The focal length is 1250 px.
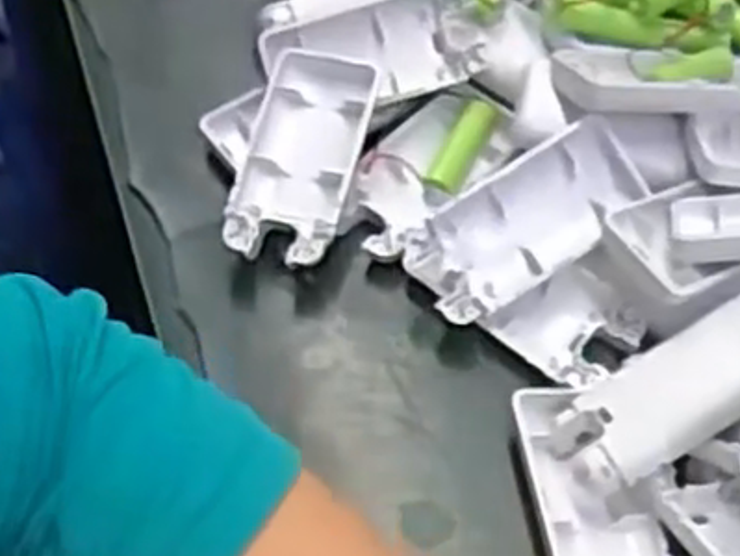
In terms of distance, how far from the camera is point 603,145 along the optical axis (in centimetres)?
49.2

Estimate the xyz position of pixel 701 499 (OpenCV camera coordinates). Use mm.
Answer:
(120, 80, 442)

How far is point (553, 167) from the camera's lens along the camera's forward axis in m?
0.494

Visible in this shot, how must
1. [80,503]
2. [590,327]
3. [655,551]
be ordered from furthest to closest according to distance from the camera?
[590,327], [655,551], [80,503]

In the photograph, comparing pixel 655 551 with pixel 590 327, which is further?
pixel 590 327

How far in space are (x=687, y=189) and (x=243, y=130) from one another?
7.66 inches

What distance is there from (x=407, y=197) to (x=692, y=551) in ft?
0.647

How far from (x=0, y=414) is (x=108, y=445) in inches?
1.42

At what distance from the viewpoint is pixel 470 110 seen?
21.86 inches

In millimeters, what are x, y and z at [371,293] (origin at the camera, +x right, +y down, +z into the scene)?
(1, 7, 514)

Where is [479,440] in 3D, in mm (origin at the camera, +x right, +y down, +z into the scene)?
(44, 65, 493)

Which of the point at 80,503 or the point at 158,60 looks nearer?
the point at 80,503

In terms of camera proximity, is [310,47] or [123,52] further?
[123,52]

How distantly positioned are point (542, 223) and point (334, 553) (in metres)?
0.185

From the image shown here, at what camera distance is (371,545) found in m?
0.372

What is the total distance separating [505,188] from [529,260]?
3.0 centimetres

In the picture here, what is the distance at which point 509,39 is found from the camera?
55.0 centimetres

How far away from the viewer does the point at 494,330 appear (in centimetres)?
48.9

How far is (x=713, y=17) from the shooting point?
52.8 centimetres

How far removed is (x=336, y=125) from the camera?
53.4 centimetres

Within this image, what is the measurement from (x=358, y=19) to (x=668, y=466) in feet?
0.784

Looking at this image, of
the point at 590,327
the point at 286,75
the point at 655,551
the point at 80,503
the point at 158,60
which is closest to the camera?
the point at 80,503

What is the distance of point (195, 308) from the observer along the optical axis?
51.4 cm
